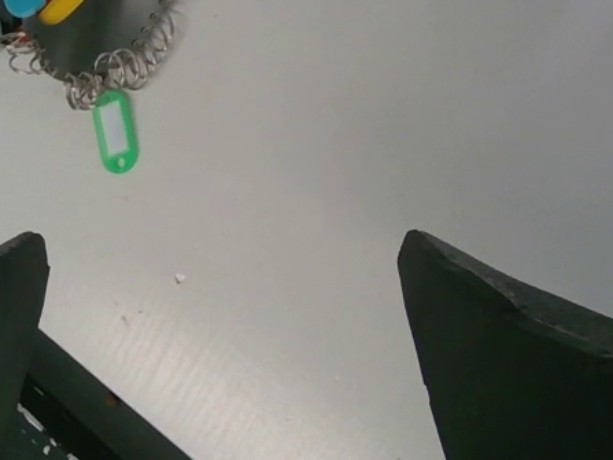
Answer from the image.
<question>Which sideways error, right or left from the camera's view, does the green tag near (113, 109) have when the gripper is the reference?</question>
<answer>Left</answer>
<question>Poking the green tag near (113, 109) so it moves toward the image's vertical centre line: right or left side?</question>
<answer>Left</answer>
